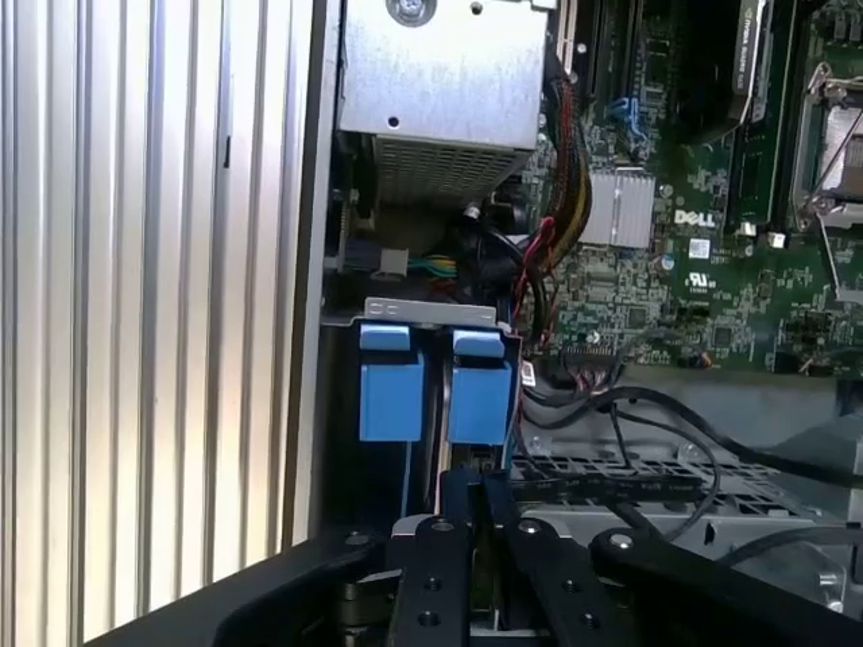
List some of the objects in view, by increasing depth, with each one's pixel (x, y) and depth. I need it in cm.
1. silver heat sink: [447, 93]; 16.3 cm
2. silver heat sink: [623, 202]; 31.1 cm
3. green motherboard: [724, 267]; 33.0 cm

